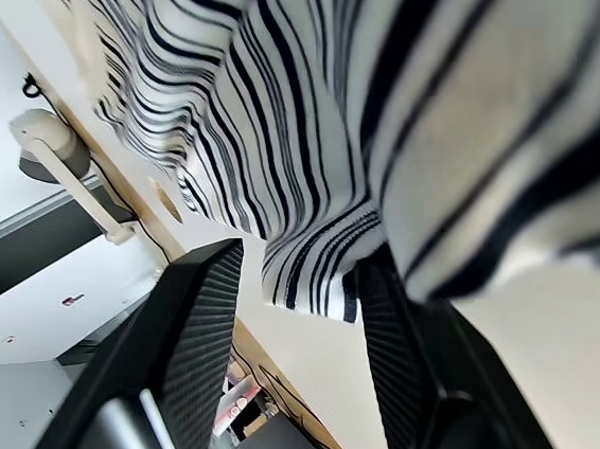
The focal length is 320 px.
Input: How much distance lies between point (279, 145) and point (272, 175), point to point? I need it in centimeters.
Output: 1.1 centimeters
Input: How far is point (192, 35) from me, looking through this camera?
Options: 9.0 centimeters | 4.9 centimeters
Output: 9.0 centimeters
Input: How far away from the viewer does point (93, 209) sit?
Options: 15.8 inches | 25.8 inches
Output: 25.8 inches
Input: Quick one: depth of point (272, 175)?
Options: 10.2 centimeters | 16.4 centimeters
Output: 10.2 centimeters
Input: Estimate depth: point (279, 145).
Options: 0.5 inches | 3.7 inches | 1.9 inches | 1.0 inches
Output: 3.7 inches
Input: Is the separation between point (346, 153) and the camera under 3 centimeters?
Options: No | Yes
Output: No
